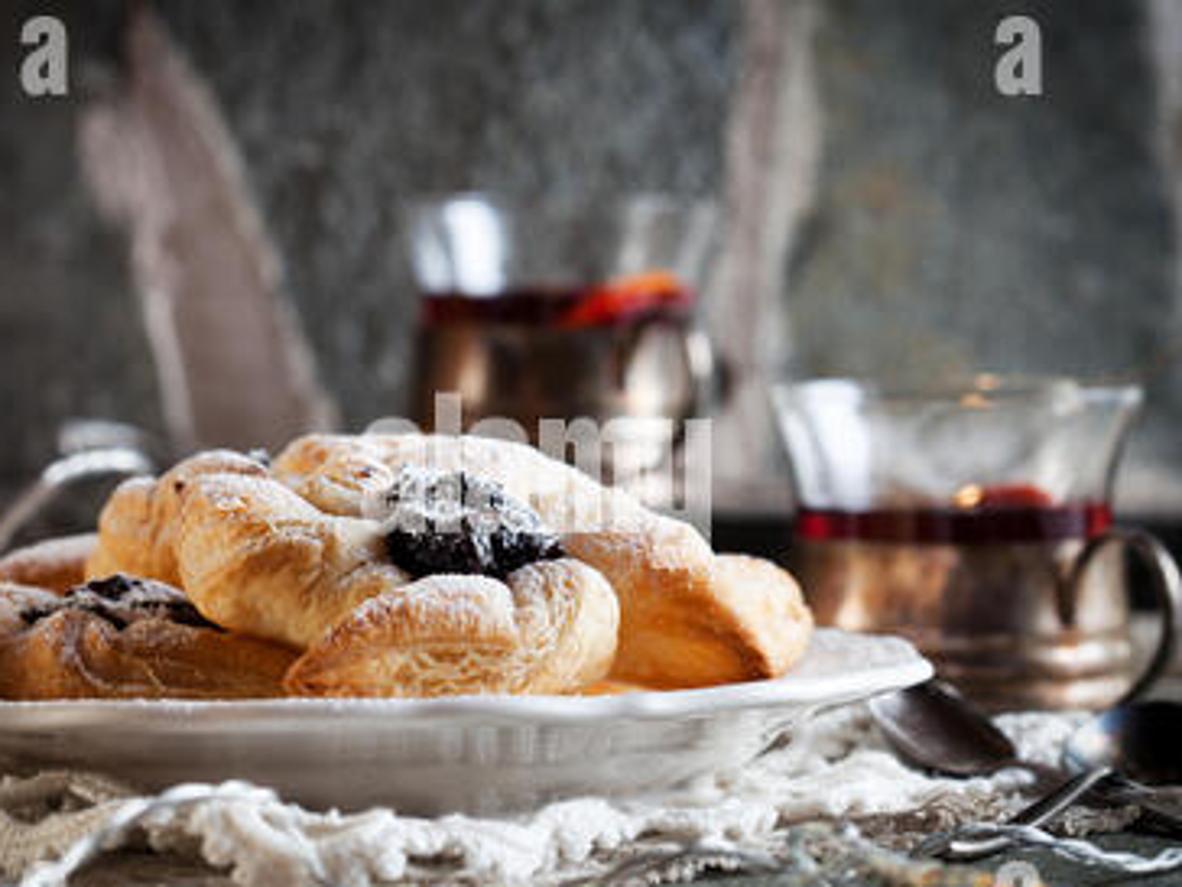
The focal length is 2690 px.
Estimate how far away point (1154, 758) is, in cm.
65.5
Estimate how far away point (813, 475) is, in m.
0.741
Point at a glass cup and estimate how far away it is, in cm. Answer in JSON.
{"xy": [979, 531], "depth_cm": 71.3}
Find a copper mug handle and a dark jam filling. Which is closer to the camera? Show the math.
Copper mug handle: at (1160, 589), depth ≈ 69.9 cm
Dark jam filling: at (125, 602), depth ≈ 61.2 cm
Compare the depths: 61.2 < 69.9
Closer to the camera: dark jam filling
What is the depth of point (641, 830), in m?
0.575
